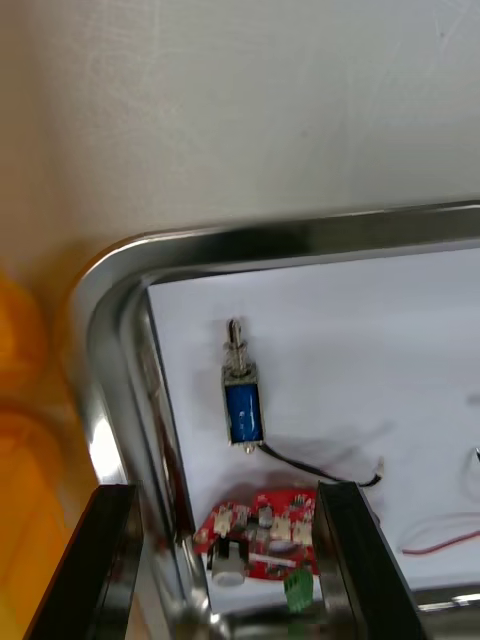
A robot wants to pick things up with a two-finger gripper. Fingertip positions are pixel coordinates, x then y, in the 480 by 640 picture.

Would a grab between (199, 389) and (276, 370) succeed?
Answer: Yes

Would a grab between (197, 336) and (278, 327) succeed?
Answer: No

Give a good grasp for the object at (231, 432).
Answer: [[192, 381], [283, 369]]

